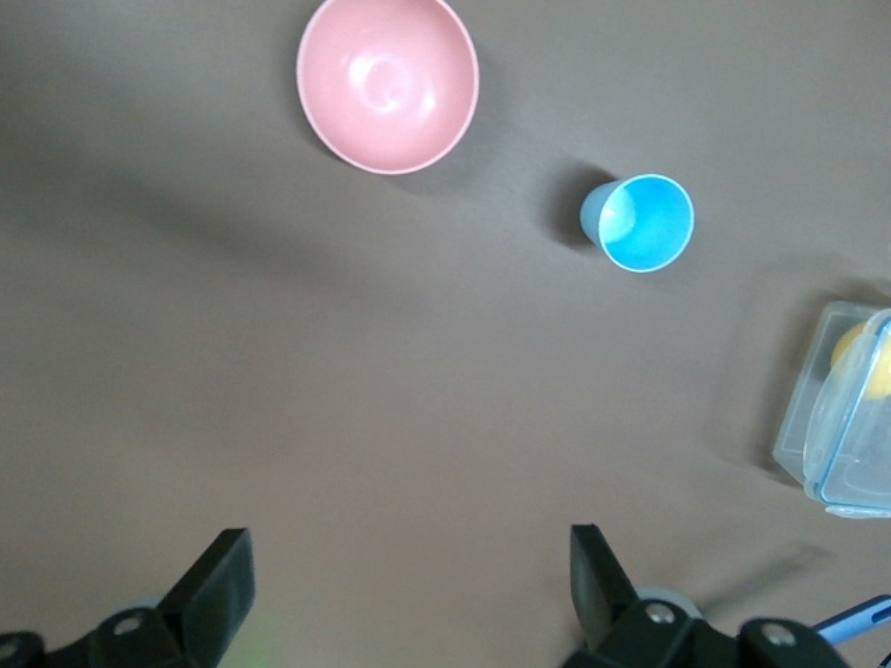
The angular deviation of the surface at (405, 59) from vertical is 74 degrees.
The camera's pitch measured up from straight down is 19 degrees.
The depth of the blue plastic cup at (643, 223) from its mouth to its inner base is 7.5 centimeters.
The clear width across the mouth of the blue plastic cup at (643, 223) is 6.8 centimeters.
